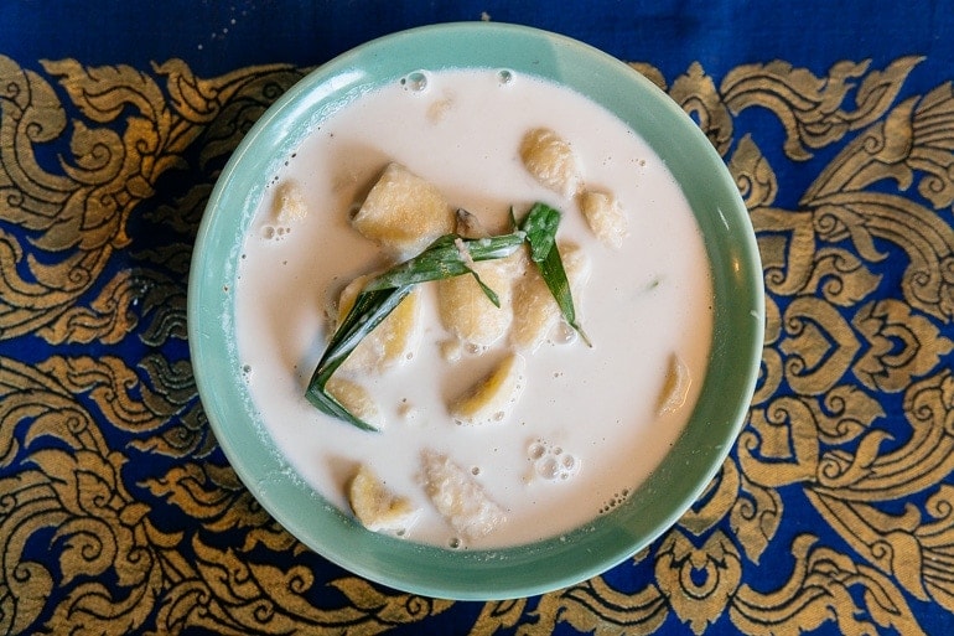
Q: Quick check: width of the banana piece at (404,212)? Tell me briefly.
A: Maybe 26 mm.
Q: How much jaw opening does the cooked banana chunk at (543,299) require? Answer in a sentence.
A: I'd put it at 22 mm.
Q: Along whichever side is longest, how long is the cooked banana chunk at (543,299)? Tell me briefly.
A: 37 mm end to end.
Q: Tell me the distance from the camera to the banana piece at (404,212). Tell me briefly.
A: Roughly 354 mm.
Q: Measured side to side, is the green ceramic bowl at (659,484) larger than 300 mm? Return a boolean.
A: false
